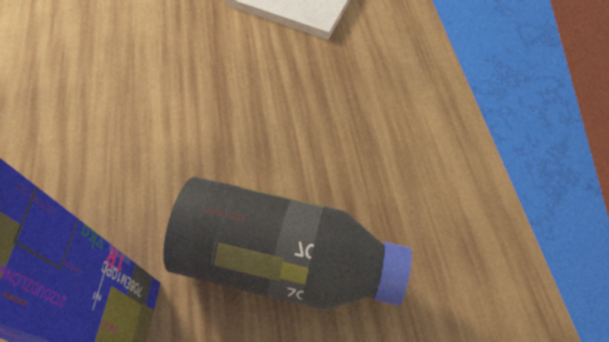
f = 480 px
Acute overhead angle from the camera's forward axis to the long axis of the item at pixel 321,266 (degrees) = 81
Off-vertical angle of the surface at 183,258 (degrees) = 30
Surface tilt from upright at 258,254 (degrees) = 57
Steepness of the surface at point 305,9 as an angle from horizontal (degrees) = 0
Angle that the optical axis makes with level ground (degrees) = 60
